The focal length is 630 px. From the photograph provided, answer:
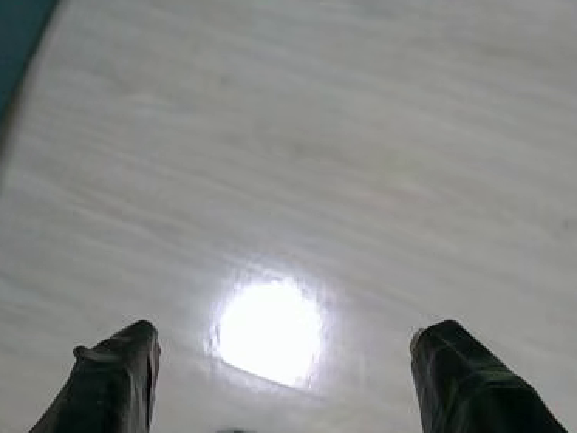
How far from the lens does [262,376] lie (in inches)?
26.40

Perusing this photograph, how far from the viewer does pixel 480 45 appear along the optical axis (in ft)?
2.725

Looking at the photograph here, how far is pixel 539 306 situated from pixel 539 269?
0.041 meters

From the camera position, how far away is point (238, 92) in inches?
30.27

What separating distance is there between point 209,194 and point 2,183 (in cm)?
24.5

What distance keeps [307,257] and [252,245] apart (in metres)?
0.062

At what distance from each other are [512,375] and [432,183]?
0.668 meters

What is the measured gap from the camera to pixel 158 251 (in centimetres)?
70.5

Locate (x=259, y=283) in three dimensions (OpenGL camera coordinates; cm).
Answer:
(-3.3, -7.6, -70.0)

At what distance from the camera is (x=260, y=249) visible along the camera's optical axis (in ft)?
2.316

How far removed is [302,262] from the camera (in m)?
0.703

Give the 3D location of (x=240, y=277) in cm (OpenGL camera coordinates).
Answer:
(-5.4, -6.9, -69.9)

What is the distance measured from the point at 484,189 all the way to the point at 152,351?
68.8cm

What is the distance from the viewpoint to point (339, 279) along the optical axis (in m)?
0.700

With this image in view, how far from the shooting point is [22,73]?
772 mm

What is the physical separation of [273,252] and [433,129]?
239 mm

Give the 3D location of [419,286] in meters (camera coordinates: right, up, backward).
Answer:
(0.142, -0.078, -0.702)

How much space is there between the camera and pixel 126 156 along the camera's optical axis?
0.735m
